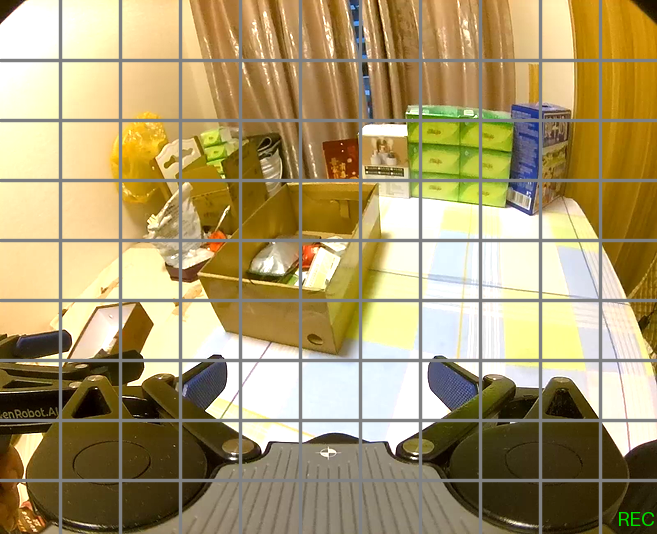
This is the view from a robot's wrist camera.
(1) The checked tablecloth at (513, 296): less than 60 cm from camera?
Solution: yes
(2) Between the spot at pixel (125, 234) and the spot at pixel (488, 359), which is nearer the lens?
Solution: spot at pixel (488, 359)
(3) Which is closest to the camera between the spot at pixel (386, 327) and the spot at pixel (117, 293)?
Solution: spot at pixel (386, 327)
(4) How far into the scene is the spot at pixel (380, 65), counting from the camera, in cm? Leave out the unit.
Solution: 128.3
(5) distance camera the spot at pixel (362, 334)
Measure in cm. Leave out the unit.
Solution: 47.9
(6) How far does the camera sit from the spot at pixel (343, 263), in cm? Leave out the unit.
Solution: 42.5
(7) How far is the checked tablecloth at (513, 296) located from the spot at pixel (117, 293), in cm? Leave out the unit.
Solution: 149.6
